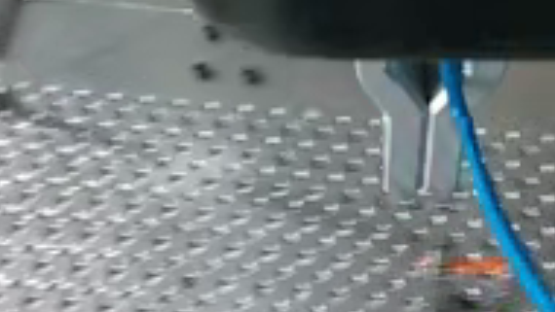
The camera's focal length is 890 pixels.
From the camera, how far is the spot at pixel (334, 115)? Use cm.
53.1
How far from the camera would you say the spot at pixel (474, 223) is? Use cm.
48.9
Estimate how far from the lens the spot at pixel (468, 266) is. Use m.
0.474
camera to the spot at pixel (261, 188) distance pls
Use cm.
51.2
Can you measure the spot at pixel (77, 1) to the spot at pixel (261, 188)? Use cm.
18.6
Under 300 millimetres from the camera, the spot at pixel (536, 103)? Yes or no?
no
